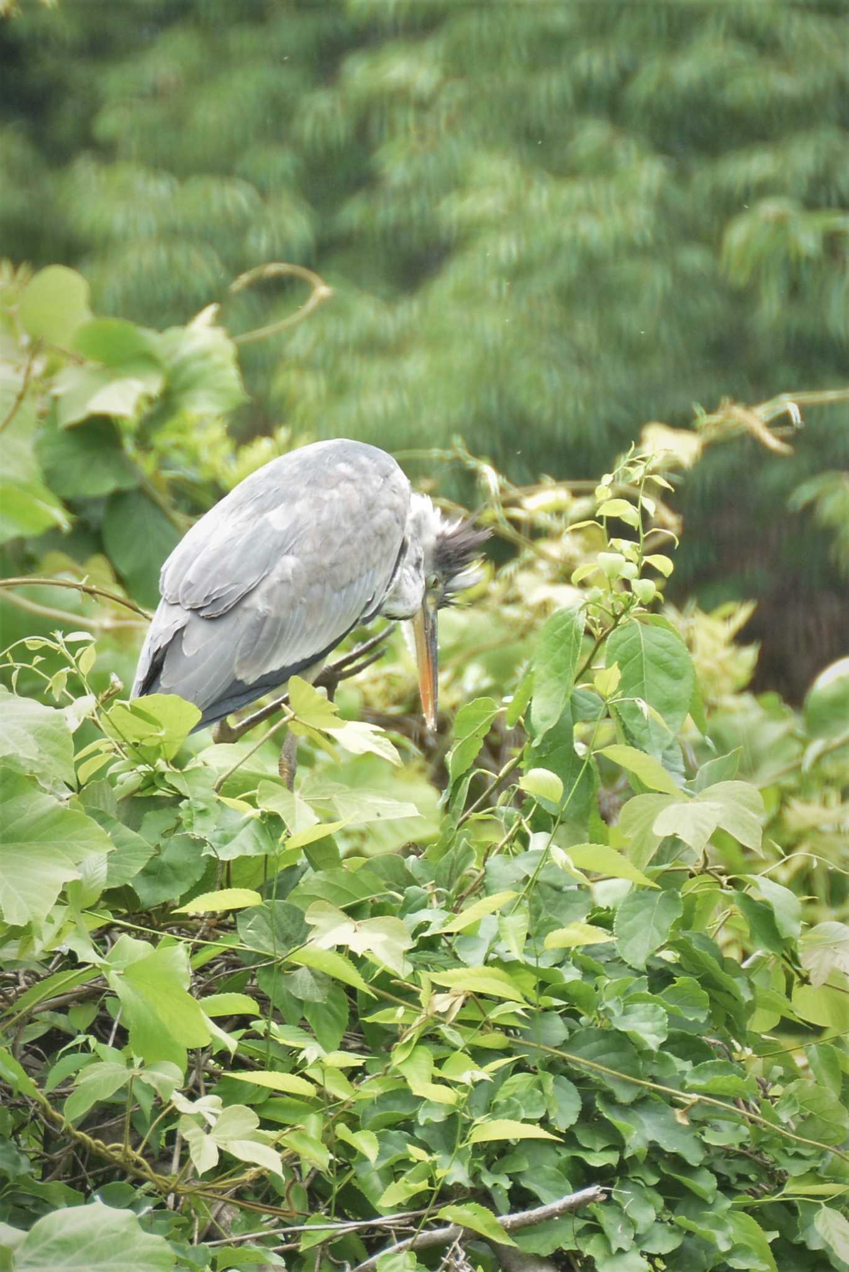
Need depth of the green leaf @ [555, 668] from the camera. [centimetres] Its depth is about 186.5 centimetres.
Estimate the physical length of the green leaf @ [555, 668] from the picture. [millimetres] Looks like 125 millimetres.
